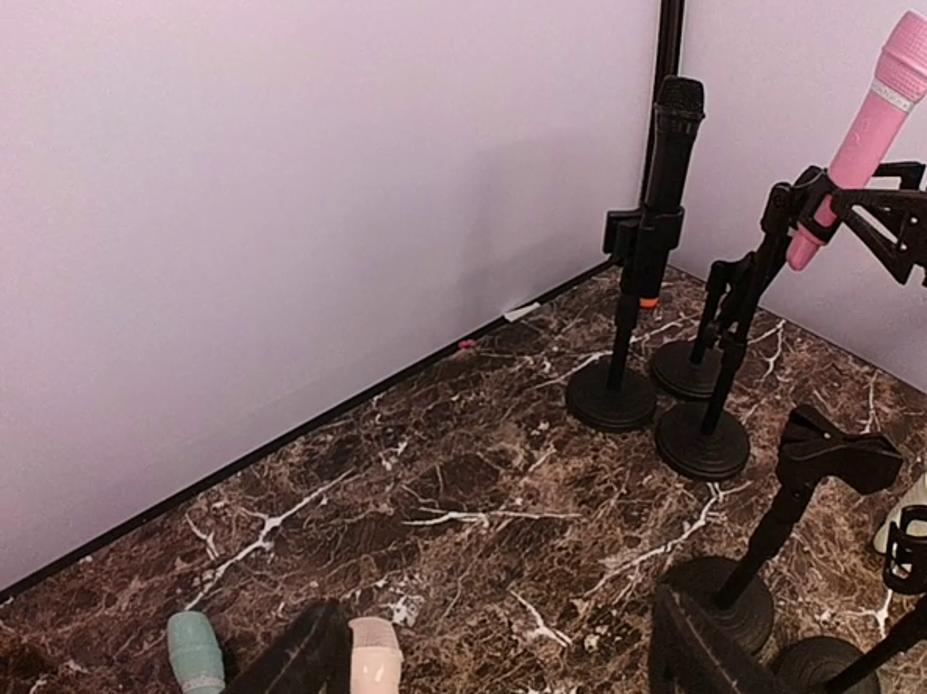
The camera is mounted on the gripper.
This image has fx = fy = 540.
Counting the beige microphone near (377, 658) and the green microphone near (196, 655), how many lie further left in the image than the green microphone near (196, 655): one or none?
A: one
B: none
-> B: none
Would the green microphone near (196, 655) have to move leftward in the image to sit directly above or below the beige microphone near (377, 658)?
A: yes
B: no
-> B: no
